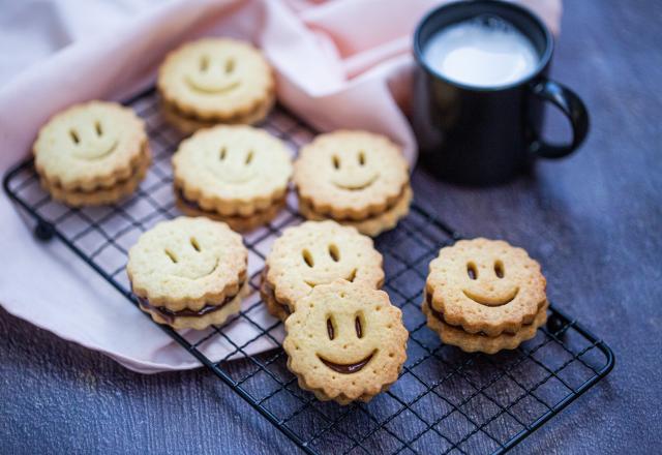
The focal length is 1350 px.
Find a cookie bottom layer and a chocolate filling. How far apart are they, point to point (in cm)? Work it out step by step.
Cookie bottom layer: pixel (483, 339), depth: about 69.2 cm
Chocolate filling: pixel (444, 321), depth: about 70.0 cm
Offset in the image plane: about 2.1 cm
Depth offset = 70.0 - 69.2 = 0.8 cm
Distance = sqrt(offset in the image plane^2 + depth offset^2) = sqrt(2.1^2 + 0.8^2) = 2.2 cm
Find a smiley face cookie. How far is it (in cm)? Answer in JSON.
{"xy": [345, 342], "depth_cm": 66.7}
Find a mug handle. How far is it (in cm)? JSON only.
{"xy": [569, 112], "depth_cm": 74.6}
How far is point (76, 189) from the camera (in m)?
0.754
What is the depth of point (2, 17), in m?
0.810
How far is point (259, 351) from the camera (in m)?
0.711
